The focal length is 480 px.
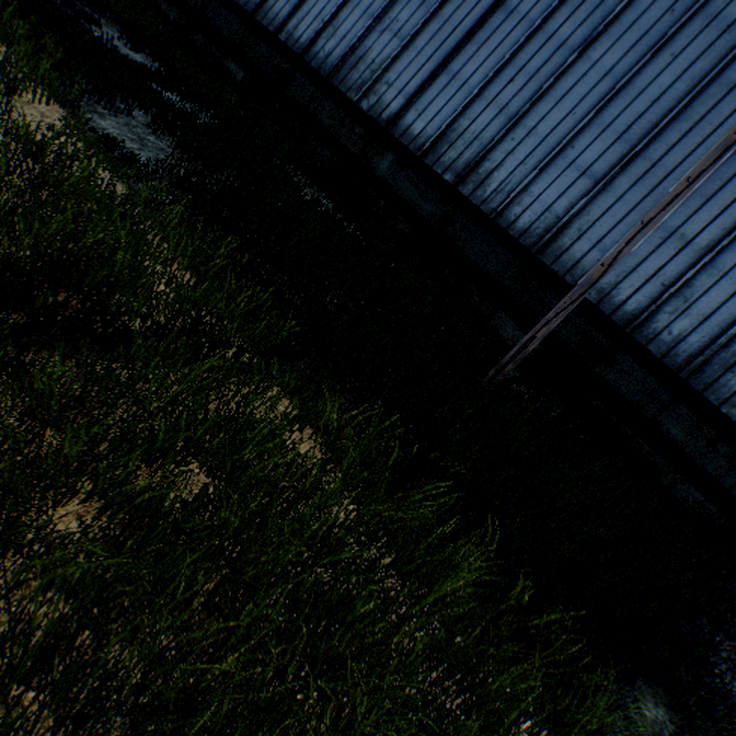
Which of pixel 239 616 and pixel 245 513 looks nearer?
pixel 239 616

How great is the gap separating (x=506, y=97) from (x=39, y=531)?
14.0 meters

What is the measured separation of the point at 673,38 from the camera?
11.2m

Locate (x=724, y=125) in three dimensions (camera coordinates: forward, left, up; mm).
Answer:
(10734, -8174, 5569)

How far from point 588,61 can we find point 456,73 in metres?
3.44

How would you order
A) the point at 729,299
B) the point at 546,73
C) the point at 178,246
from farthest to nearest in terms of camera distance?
the point at 546,73 → the point at 729,299 → the point at 178,246

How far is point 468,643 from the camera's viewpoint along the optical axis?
345 centimetres

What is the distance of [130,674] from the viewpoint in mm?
2325

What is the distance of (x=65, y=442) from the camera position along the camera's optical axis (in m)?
2.58

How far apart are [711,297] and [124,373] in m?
11.8

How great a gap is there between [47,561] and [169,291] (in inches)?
110

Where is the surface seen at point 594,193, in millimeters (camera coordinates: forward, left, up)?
(11634, -5586, 4315)

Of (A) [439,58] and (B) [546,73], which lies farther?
(A) [439,58]

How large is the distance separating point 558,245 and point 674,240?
2.49 metres

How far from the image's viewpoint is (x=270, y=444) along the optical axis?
3.44 m

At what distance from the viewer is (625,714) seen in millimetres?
4504

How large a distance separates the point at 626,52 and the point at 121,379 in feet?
46.1

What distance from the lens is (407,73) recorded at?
44.8 ft

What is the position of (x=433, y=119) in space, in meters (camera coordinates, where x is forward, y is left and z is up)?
(13.28, -1.86, 7.08)

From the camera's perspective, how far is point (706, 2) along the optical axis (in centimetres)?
1101

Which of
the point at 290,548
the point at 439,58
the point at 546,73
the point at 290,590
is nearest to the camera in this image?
the point at 290,590

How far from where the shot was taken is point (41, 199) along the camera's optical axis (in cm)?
447
